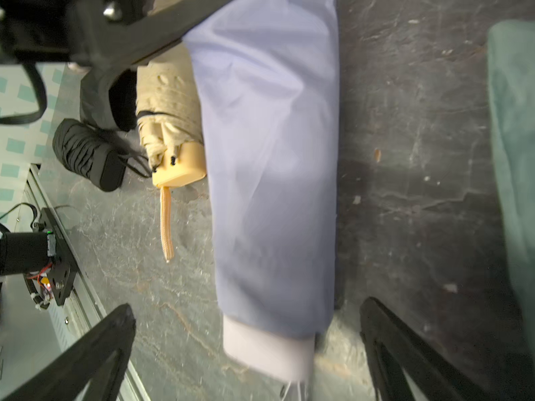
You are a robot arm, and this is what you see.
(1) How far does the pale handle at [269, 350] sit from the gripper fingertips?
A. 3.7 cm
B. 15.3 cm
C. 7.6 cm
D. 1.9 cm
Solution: A.
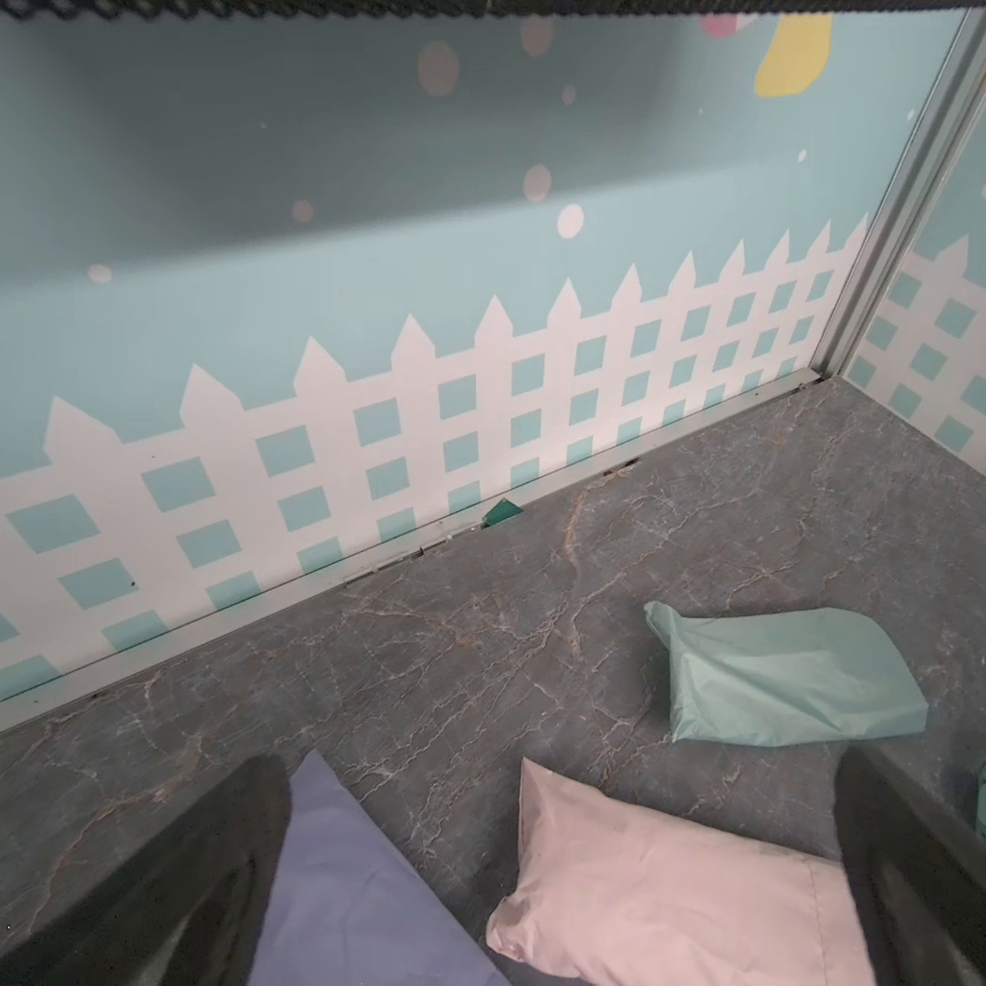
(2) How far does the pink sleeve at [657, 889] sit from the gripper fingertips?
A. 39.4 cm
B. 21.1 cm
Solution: B.
